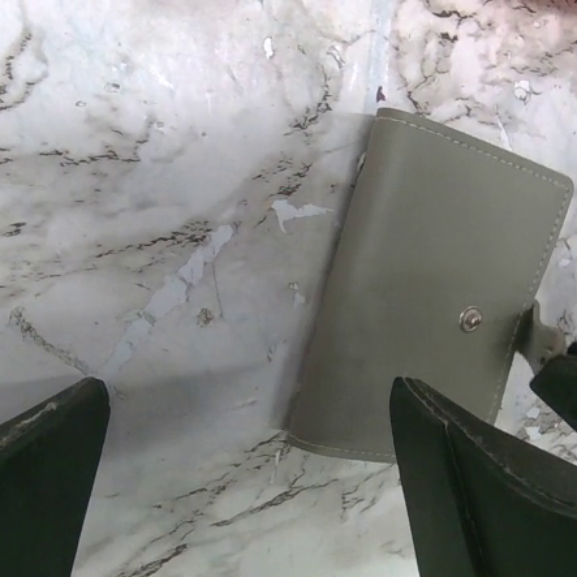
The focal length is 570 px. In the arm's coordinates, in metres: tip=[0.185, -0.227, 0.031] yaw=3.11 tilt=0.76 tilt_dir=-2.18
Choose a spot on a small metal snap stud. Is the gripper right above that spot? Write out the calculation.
Small metal snap stud: at (469, 318)
Going straight down, the gripper lands at: (218, 365)
Offset right in the picture ≈ 0.083 m
Offset up in the picture ≈ 0.010 m
Picture right, in the arm's axes = (cos(yaw), sin(yaw)) = (cos(3.11), sin(3.11)) = (-1.000, 0.032)
Picture up, in the arm's axes = (-sin(yaw), cos(yaw)) = (-0.032, -1.000)
Move = offset right × picture right + offset up × picture up = 0.083 × (-1.000, 0.032) + 0.010 × (-0.032, -1.000) = (-0.083, -0.007) m
Target = tip + move = (0.185, -0.227) + (-0.083, -0.007) = (0.102, -0.234) m
Distance to move = √((-0.083)² + (-0.007)²) = 0.083 m
Lined up (within 0.02 m)? 0.083 ≥ 0.02, so no
